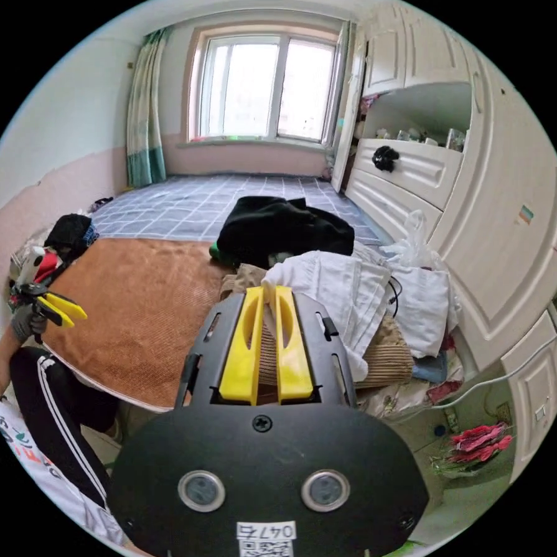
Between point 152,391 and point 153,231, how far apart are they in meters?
0.82

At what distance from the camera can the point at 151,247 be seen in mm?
686

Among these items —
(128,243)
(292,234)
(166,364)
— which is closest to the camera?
(166,364)

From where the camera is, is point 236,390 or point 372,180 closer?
point 236,390

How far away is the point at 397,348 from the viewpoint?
248 millimetres

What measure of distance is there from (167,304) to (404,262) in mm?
822

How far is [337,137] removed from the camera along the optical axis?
57.97 inches

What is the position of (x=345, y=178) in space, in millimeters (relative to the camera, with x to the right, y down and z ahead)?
(600, -908, 1392)

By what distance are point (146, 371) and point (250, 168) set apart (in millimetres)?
2186

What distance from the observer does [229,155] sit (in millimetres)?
1742

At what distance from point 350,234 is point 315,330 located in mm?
503

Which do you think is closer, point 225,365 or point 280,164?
point 225,365

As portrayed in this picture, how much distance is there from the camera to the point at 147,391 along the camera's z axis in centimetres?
28.1

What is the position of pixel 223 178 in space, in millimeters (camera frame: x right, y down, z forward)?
(-597, -1115, 1720)

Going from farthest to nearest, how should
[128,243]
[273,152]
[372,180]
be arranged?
[273,152] → [372,180] → [128,243]

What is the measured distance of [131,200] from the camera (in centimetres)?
121.2

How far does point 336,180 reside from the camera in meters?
1.48

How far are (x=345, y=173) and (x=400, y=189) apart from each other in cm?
80.2

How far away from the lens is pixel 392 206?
2.605 feet

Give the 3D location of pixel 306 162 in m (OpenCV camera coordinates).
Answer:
(0.332, -1.374, 1.825)

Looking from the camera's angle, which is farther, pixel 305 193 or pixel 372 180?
pixel 305 193

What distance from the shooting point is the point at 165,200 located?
3.792 feet

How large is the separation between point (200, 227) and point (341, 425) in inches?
38.25
